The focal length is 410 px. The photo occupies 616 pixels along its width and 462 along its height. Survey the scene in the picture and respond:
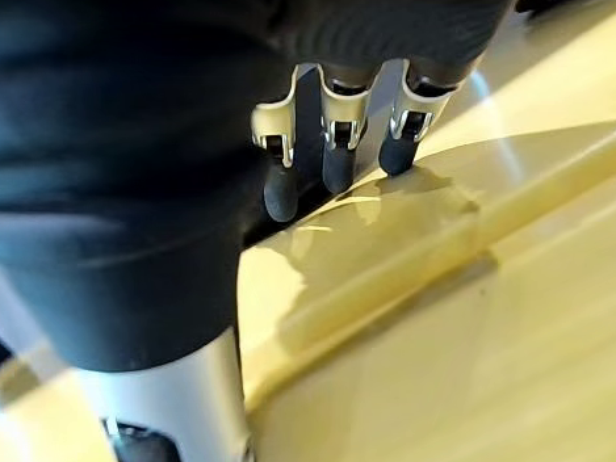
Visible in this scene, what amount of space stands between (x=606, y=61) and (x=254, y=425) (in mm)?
170

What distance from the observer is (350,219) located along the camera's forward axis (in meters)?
0.146

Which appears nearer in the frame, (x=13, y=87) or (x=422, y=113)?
(x=13, y=87)

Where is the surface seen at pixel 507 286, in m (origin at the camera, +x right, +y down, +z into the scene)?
(0.043, 0.012, 0.088)

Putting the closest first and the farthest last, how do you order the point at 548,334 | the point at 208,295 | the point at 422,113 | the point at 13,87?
the point at 13,87
the point at 208,295
the point at 548,334
the point at 422,113

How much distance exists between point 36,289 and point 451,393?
0.262 feet

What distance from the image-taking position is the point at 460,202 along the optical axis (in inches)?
4.16

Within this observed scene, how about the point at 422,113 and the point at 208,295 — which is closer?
the point at 208,295

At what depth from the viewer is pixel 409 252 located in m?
0.096

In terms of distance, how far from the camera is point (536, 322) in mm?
87

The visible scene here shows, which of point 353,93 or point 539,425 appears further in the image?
point 353,93

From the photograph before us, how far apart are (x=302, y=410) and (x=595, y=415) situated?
0.063m

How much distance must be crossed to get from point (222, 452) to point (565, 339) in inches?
2.95

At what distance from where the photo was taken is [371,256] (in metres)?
0.103

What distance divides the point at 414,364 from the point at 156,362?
53 mm

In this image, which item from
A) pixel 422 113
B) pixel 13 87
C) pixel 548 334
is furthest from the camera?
pixel 422 113

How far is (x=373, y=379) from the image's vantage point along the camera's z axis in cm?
8.8

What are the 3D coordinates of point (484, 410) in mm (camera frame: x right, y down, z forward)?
(38, 39, 87)

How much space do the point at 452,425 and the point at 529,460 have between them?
19mm

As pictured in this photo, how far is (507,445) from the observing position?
0.088m

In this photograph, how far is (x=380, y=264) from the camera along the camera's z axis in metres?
0.097

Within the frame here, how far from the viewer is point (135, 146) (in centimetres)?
4.8

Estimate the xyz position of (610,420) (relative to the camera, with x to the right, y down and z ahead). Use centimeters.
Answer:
(6.5, 4.1, 8.6)
